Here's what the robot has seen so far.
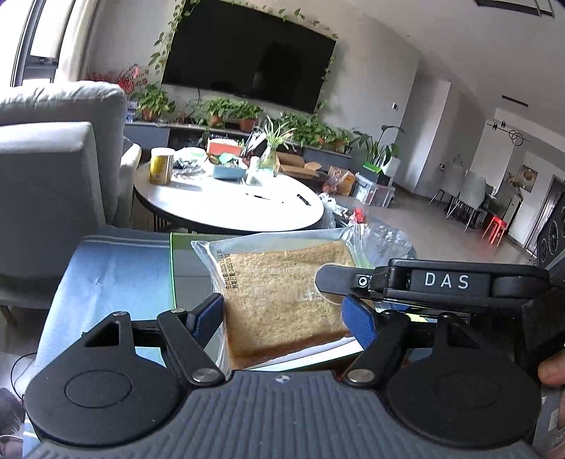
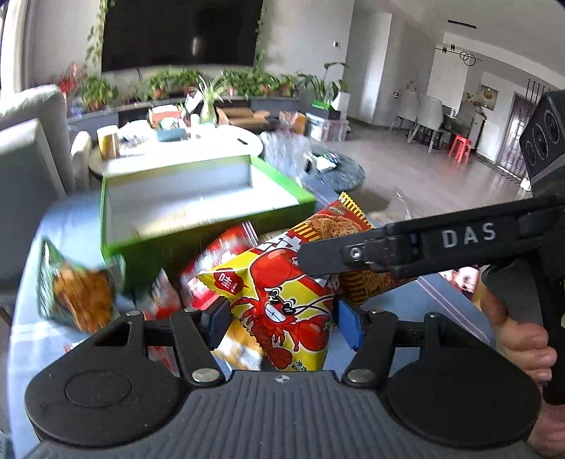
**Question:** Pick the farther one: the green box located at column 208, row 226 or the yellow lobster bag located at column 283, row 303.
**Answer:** The green box.

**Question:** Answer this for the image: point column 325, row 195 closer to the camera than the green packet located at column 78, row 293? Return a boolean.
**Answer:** False

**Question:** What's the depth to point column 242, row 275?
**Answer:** 5.8in.

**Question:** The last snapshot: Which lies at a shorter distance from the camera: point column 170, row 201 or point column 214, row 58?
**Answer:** Point column 170, row 201.

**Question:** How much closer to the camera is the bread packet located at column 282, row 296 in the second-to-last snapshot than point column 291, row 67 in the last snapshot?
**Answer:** 99.3in.

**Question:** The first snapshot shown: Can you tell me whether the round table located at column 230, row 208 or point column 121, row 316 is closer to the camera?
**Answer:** Point column 121, row 316.

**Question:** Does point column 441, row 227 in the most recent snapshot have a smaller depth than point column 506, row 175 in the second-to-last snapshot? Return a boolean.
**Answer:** True

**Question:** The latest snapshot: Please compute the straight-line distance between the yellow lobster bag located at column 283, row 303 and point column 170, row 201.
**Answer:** 14.4in.

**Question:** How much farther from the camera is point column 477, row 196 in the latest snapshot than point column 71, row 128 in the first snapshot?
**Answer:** 86.6in.

